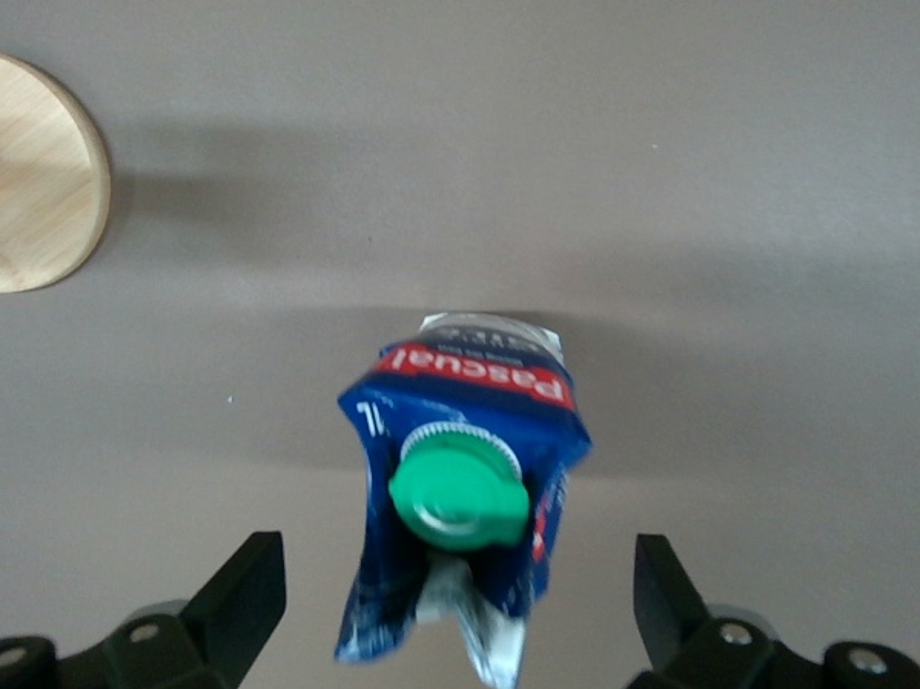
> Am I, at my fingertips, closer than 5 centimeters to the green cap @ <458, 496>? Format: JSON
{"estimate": true}
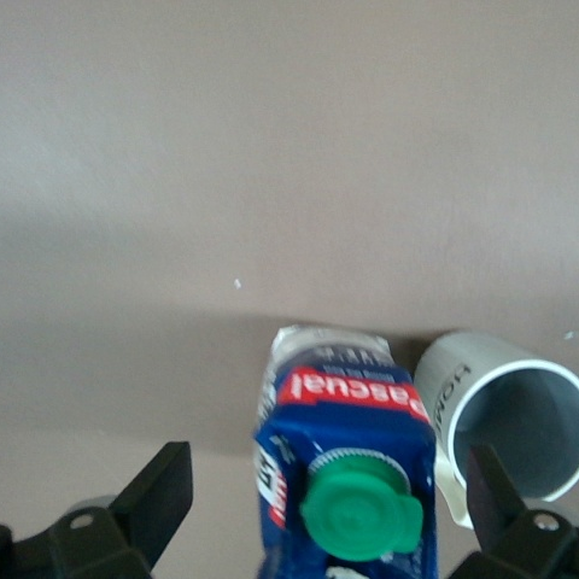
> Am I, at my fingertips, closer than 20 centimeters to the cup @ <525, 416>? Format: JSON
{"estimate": true}
